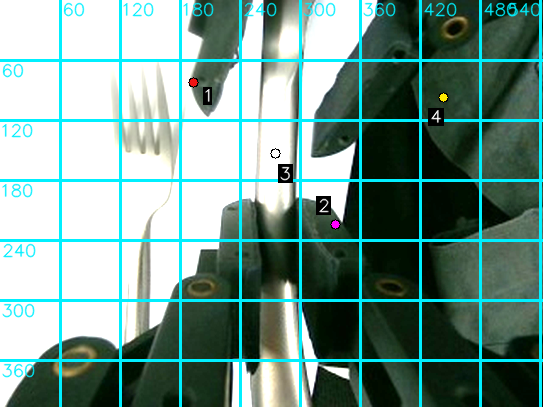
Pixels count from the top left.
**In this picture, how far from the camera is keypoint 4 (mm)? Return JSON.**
{"estimate_mm": 211}

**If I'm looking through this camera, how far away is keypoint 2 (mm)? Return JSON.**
{"estimate_mm": 83}

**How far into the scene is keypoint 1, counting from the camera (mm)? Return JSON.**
{"estimate_mm": 101}

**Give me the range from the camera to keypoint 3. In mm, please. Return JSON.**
{"estimate_mm": 93}

